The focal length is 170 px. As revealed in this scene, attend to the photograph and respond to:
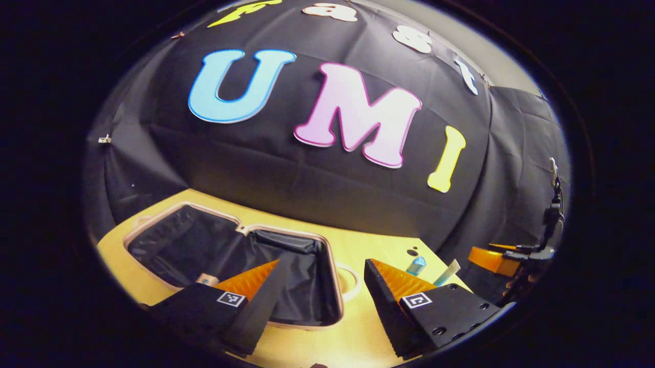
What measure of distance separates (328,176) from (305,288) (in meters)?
0.369

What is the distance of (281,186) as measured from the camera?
0.526 meters

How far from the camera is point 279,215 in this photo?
0.596 metres

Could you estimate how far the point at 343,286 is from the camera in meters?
0.344

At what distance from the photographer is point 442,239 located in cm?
71.2

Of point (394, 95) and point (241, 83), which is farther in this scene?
point (394, 95)

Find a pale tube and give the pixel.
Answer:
(446, 272)

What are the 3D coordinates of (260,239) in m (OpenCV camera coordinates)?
(-0.193, 0.165, 0.408)

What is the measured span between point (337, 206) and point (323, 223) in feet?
0.331

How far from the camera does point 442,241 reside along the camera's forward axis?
71.8cm

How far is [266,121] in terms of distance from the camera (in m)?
0.416

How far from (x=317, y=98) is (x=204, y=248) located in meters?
0.536

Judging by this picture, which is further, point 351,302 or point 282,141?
point 282,141

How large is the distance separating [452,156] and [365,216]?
462 millimetres

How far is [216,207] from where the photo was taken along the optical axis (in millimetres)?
514

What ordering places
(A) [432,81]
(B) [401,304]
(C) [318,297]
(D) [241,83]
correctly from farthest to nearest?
(A) [432,81] > (D) [241,83] > (C) [318,297] > (B) [401,304]

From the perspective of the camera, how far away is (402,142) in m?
0.489

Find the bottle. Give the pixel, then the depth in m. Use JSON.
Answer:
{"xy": [415, 266], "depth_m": 0.361}

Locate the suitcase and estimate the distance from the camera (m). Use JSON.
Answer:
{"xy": [235, 255], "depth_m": 0.299}

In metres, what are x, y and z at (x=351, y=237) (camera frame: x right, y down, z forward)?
(0.078, 0.216, 0.596)
